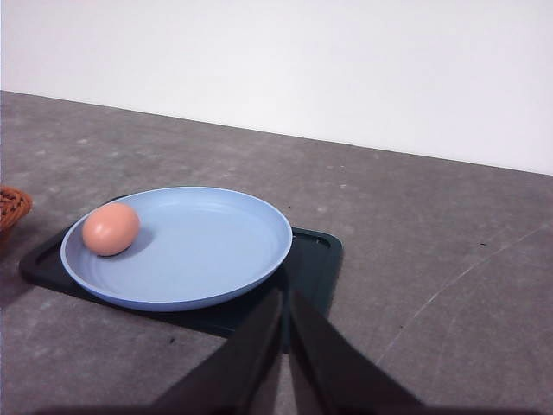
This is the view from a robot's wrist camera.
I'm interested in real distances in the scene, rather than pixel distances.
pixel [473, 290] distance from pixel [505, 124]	0.406 m.
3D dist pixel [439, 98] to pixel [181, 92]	0.485 m.
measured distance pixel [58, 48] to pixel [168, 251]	0.676 m.
